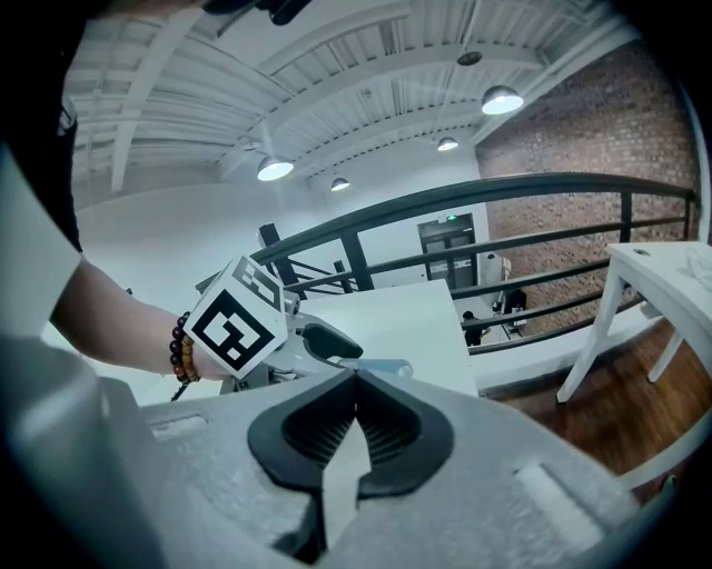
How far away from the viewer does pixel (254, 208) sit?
The camera is 3.24m from pixel (254, 208).
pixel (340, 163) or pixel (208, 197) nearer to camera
Going with pixel (208, 197).
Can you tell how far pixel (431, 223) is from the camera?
5.49m, roughly.
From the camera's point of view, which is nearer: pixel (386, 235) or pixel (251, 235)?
Pixel (251, 235) is closer.
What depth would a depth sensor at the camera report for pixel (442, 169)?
Pixel (442, 169) sits about 4.43m away.
